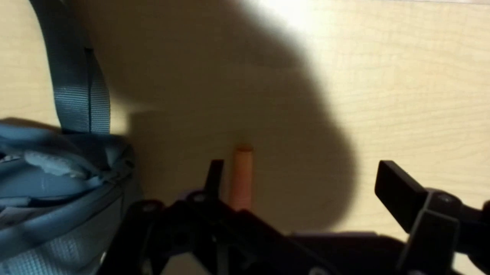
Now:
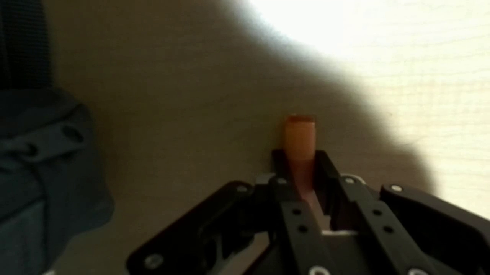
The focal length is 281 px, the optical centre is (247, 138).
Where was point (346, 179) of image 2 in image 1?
on the gripper
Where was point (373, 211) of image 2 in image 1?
on the gripper
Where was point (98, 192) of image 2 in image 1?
[136, 190]
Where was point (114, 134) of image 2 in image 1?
[140, 155]
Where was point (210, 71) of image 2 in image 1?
[196, 120]
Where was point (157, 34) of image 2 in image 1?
[166, 99]
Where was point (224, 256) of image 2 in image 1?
on the gripper
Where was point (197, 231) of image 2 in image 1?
on the gripper
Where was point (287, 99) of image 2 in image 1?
[242, 136]
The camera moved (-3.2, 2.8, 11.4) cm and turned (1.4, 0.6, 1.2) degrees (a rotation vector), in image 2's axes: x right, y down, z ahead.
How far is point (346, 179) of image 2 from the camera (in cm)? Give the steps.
In image 1: it moves with the camera, so can't triangulate
Depth by eye ≈ 12.9 cm
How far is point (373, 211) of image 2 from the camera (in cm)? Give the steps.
In image 1: it moves with the camera, so can't triangulate
Depth by eye ≈ 9.8 cm
